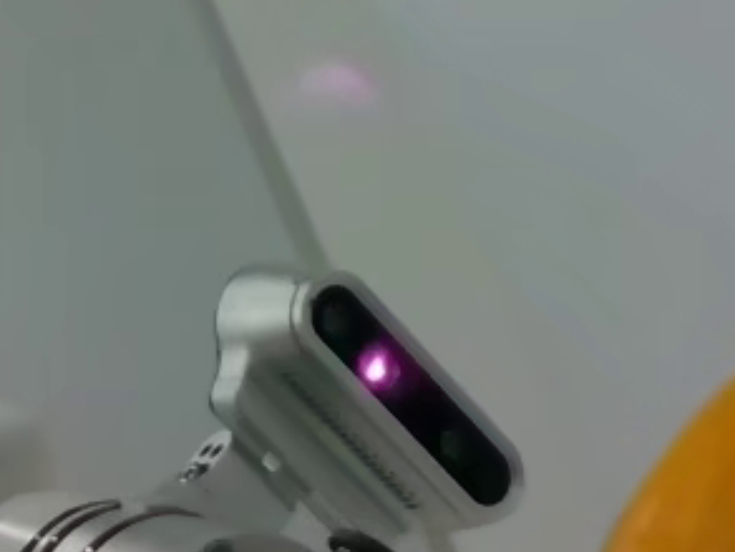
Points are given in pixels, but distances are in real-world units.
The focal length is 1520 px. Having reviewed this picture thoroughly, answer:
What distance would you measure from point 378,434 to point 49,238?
1.007 meters

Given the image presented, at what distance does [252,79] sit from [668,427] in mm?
577

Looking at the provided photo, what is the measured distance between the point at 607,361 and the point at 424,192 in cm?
20.4

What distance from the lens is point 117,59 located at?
1377 mm

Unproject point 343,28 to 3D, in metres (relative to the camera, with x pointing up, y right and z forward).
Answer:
(0.165, -0.016, 1.012)

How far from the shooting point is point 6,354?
4.394ft

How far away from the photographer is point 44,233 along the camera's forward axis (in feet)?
4.447

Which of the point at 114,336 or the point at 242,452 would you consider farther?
the point at 114,336

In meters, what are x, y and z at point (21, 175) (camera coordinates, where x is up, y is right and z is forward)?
(0.091, -0.312, 1.362)

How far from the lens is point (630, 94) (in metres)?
0.712

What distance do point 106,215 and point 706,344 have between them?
0.740 metres

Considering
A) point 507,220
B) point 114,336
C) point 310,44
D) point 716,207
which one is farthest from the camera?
point 114,336

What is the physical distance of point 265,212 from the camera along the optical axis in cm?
135.8

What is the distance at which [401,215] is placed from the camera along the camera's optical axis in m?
1.044

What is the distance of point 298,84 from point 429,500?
0.775m

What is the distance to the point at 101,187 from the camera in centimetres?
136.2

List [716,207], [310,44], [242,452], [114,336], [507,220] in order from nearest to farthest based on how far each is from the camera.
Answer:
[242,452] < [716,207] < [507,220] < [310,44] < [114,336]

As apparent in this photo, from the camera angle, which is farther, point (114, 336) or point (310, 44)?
point (114, 336)

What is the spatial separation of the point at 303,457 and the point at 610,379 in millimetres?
469

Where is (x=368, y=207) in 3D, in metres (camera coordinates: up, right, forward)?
(0.050, 0.001, 1.108)

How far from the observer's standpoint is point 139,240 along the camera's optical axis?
1.356 metres

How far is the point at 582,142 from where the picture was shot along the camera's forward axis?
0.772 meters
